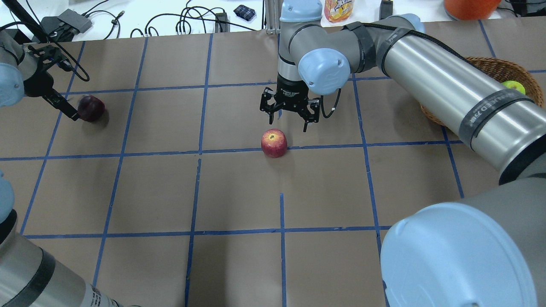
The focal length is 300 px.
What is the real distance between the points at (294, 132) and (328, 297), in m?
0.457
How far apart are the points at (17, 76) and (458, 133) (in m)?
0.747
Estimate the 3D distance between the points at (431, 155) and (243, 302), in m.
0.646
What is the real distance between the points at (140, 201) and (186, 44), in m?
0.589
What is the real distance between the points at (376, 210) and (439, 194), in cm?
17.8
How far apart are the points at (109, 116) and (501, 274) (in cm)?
104.8
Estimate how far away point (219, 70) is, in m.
1.018
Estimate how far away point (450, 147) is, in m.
0.857
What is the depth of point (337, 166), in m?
0.852
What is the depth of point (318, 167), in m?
0.856
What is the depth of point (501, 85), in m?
0.342
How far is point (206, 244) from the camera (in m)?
0.780
